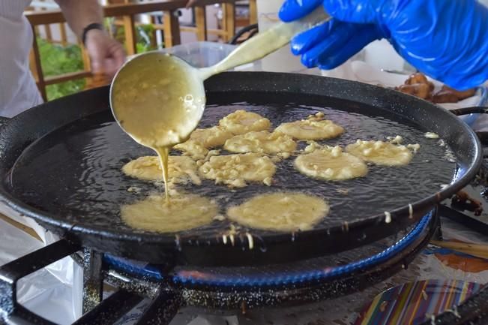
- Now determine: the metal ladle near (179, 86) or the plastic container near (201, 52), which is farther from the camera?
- the plastic container
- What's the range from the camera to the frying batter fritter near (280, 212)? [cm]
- 75.1 cm
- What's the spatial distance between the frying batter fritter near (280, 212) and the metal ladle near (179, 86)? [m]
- 0.205 m
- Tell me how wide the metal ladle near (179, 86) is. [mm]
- 88 mm
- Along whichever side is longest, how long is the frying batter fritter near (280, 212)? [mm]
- 108 mm
